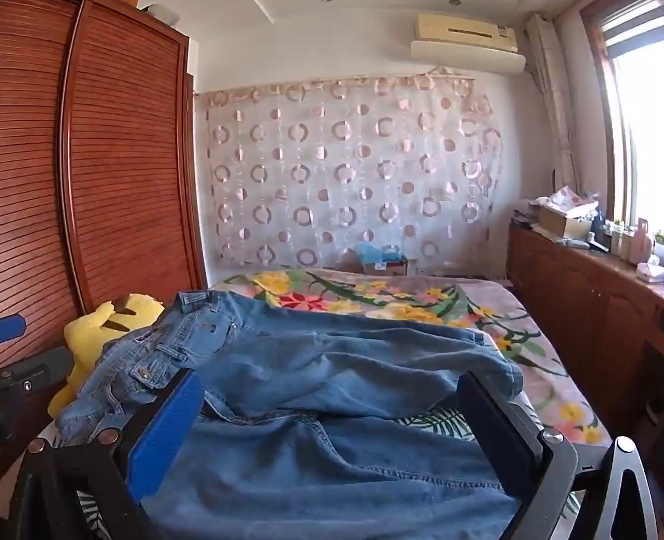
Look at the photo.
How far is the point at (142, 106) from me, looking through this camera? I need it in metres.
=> approximately 0.97 m
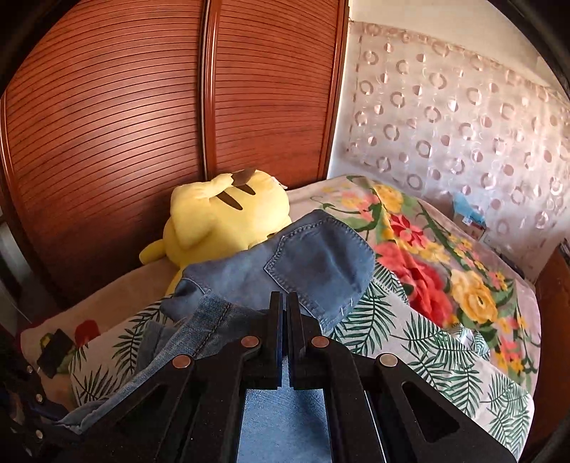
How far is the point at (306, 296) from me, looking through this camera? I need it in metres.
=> approximately 0.27 m
